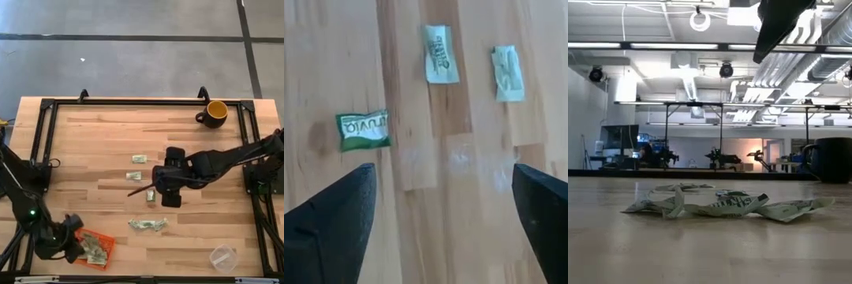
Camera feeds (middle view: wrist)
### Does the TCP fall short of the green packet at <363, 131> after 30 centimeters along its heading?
No.

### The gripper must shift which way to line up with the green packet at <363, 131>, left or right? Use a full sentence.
Relative to the gripper, the green packet at <363, 131> is on the left.

